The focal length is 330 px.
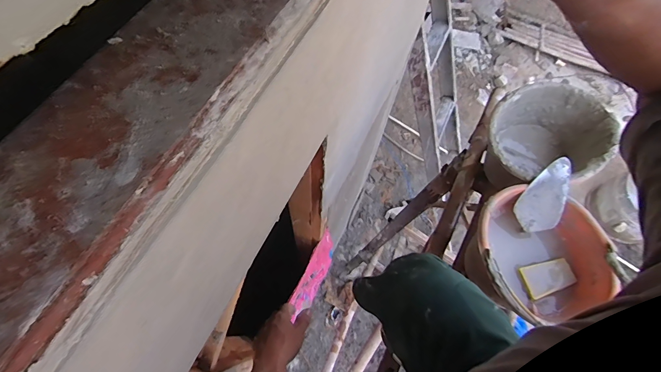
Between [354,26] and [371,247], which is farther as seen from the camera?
[371,247]

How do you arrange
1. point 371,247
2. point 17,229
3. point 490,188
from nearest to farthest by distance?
point 17,229 < point 490,188 < point 371,247

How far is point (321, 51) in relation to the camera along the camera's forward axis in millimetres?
342

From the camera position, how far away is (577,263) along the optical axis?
70.2 centimetres

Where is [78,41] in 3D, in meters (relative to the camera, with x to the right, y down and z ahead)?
(-0.201, -0.115, 0.265)

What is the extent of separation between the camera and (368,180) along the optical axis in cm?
270.0

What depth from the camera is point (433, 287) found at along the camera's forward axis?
1.501 feet

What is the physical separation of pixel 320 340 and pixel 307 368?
7.23 inches

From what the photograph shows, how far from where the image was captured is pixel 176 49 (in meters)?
0.24

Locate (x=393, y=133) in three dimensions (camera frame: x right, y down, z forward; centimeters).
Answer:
(54.5, -45.4, 287.3)

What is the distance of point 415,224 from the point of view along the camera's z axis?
2621mm

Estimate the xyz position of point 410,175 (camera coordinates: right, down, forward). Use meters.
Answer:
(0.670, -0.090, 2.789)

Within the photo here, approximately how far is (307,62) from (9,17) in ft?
0.82

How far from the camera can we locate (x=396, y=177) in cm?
276.4

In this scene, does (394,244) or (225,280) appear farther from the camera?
(394,244)

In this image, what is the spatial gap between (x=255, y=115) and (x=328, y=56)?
143 millimetres

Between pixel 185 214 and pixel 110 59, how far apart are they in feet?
0.39

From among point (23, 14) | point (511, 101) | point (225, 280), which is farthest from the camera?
point (511, 101)

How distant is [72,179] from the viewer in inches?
7.76

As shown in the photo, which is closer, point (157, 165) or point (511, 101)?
point (157, 165)

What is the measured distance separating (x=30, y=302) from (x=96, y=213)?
0.169ft

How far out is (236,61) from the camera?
0.24 metres
